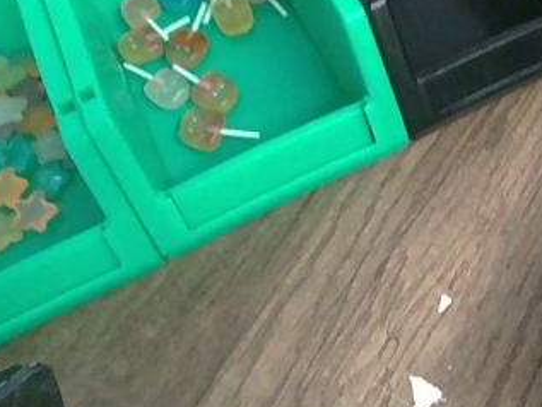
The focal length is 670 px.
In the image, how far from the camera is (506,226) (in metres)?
0.305

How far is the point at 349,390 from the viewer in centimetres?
29.2

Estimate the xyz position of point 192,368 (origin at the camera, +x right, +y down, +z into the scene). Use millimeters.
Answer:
(-34, 73, 311)

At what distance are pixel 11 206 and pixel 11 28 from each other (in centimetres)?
9.9

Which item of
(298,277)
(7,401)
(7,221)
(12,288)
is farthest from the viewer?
(7,221)

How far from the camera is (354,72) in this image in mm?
296

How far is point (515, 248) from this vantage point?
30.0cm

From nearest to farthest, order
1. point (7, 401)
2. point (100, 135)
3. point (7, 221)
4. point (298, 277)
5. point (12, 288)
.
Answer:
1. point (7, 401)
2. point (100, 135)
3. point (12, 288)
4. point (298, 277)
5. point (7, 221)

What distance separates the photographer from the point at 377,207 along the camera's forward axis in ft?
1.057

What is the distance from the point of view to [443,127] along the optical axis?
0.331m

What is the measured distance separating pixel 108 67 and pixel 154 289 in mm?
107

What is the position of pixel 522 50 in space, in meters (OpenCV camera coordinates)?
(0.116, -0.071, 0.293)

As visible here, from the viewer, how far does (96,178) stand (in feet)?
0.922

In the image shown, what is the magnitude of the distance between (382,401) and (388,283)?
0.170 feet

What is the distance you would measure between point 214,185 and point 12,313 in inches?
3.89

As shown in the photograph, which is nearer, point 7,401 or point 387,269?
point 7,401

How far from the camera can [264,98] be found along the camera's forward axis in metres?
0.352

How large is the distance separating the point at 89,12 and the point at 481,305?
0.237 metres

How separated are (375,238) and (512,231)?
0.211 feet

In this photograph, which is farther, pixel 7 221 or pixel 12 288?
pixel 7 221

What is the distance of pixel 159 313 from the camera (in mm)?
324

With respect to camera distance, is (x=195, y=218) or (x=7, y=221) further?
(x=7, y=221)

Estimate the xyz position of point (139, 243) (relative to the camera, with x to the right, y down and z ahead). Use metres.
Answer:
(-0.054, 0.016, 0.294)
